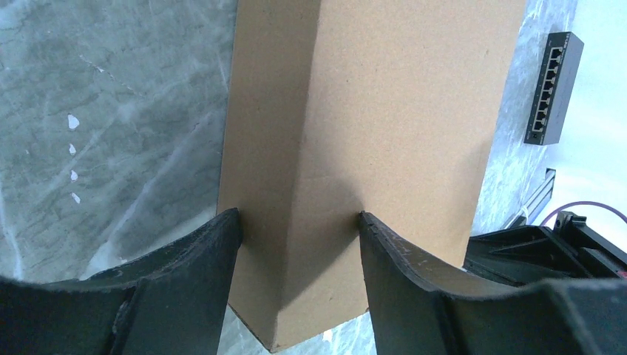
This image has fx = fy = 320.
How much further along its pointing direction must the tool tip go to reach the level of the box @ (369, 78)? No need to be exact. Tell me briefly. Along the tool axis, the box @ (369, 78) sits beyond the tool tip by 0.03m.
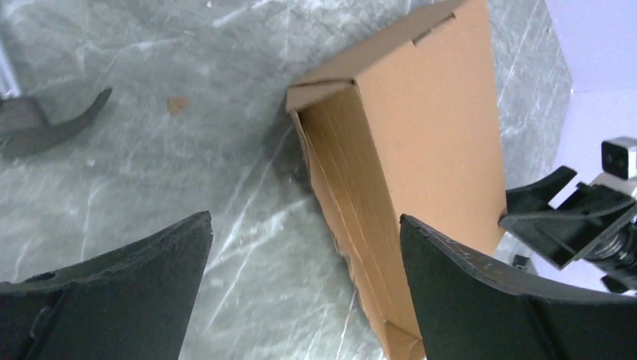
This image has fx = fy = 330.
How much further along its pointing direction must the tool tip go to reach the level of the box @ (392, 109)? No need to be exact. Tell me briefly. Along the tool axis, the box @ (392, 109) sits beyond the tool tip by 0.08m.
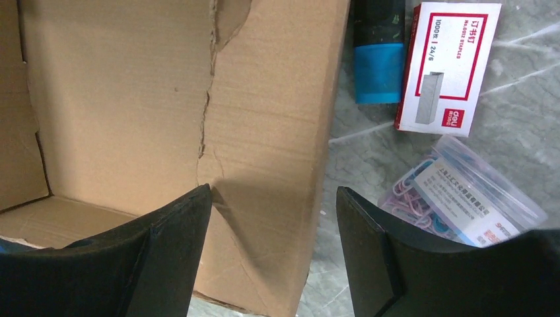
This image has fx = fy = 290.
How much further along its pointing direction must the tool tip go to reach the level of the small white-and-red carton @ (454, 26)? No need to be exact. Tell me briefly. Along the tool axis, the small white-and-red carton @ (454, 26) sits beyond the tool tip by 0.06m.
